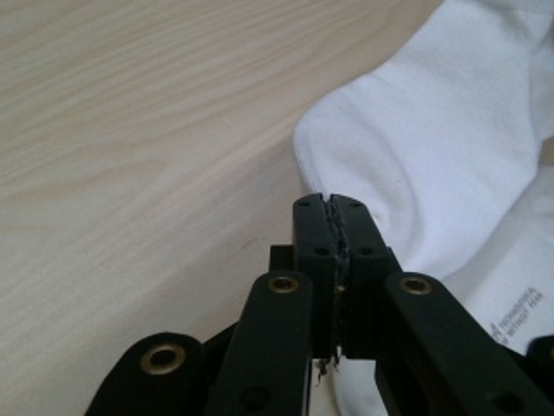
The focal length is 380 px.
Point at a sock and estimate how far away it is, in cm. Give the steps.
Location: (418, 143)
Edge pixels: (392, 57), (532, 176)
Size in the image = √((532 − 392)² + (176 − 57)²) = 184 px
Actual size ≈ 7.5 cm
Distance from the camera = focal length × actual size ÷ size in the image = 380 × 7.5 ÷ 184 = 15.5 cm
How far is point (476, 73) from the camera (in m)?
0.163
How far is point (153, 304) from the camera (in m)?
0.154
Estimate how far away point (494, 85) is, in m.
0.162
